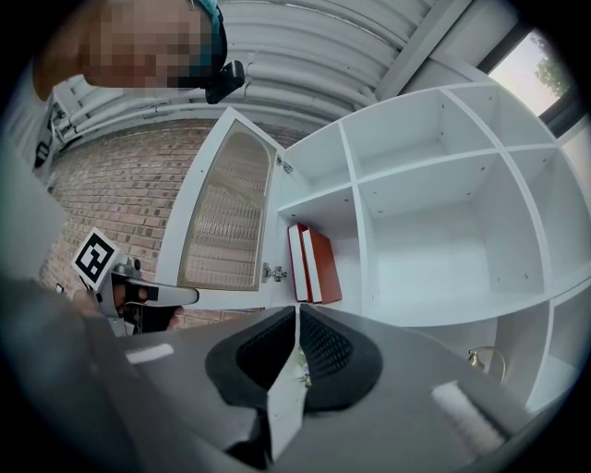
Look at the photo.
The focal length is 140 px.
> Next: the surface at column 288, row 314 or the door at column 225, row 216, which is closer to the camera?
The surface at column 288, row 314
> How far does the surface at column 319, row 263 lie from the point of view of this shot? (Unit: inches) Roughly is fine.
About 17 in
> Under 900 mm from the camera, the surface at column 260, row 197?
Yes
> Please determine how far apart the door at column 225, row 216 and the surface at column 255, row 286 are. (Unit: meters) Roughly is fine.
About 0.21 m
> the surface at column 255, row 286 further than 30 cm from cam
Yes
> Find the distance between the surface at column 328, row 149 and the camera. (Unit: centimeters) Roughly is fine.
About 55 cm
